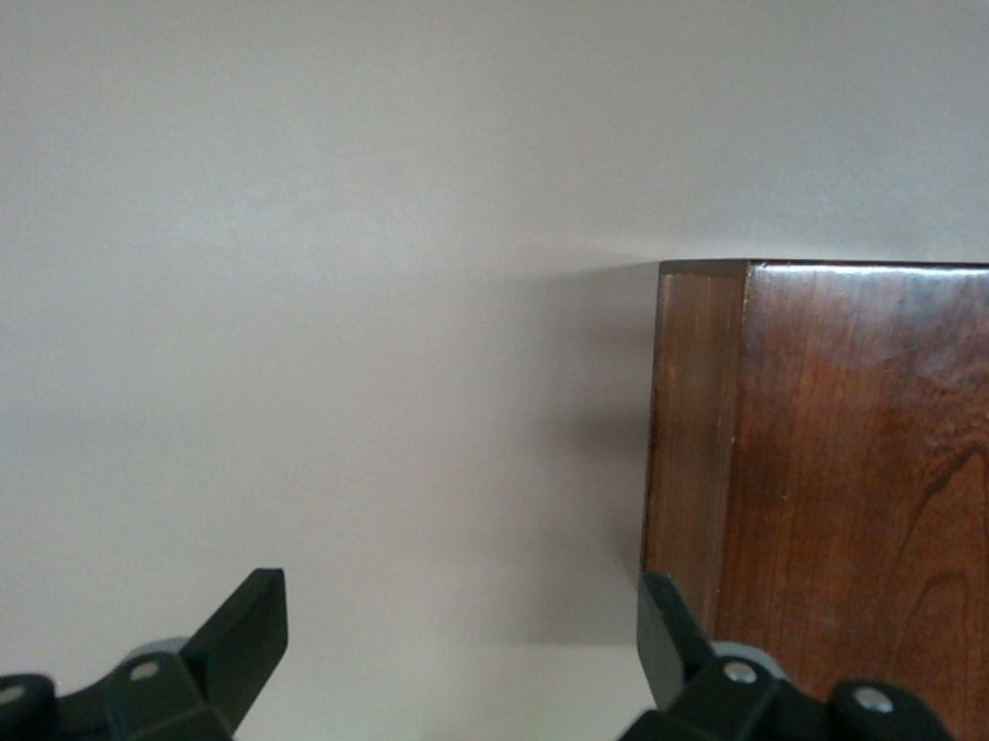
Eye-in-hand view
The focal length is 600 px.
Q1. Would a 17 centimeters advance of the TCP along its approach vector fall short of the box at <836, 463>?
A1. Yes.

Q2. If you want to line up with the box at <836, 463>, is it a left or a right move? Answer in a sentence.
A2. The side of the gripper that the box at <836, 463> is on is the right.

